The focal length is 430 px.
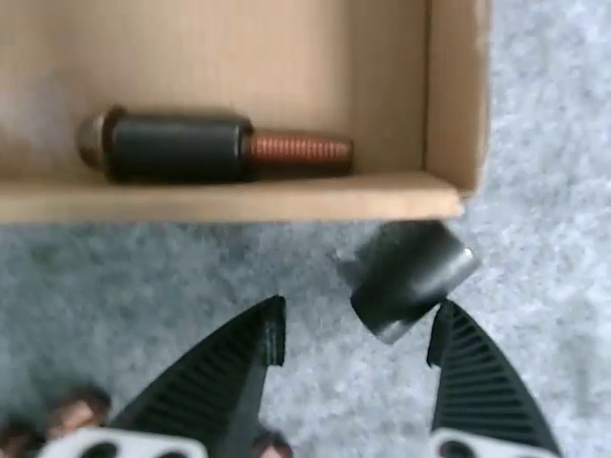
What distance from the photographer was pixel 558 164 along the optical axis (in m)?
0.12

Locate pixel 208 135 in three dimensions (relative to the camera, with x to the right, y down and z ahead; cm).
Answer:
(-2.9, -2.5, 11.4)

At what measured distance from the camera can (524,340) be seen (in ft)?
0.42

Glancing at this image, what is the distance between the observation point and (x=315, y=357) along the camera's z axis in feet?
0.45

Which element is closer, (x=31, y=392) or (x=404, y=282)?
(x=404, y=282)

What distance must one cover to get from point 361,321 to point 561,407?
66 millimetres

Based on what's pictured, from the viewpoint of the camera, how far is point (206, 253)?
0.452ft

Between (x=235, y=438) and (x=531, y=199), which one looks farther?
(x=531, y=199)

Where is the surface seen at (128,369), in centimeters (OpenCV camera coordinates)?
(-6.5, 4.8, 14.8)

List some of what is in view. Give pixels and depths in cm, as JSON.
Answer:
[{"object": "loose sleeve", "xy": [410, 277], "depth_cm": 12.0}, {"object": "cardboard box", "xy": [240, 202], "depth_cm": 8.2}]

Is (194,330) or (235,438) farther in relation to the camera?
(194,330)

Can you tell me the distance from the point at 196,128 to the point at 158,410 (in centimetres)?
7.0

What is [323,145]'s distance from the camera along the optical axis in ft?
0.38

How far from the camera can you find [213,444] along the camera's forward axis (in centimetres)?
7.7

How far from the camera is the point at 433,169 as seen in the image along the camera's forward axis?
0.362 ft

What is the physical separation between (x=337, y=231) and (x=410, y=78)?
0.158 ft

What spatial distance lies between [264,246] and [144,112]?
0.179 ft

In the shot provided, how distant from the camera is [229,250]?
0.448ft
